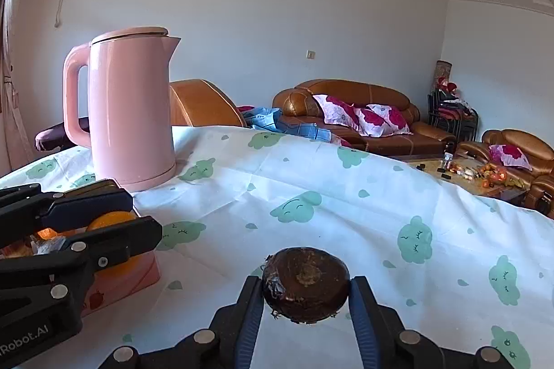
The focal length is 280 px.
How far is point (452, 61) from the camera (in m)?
3.508
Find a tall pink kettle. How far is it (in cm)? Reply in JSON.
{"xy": [129, 138], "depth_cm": 31.0}
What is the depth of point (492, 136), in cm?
299.6
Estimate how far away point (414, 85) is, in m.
3.608
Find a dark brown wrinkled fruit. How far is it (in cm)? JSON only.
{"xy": [304, 281], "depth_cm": 11.1}
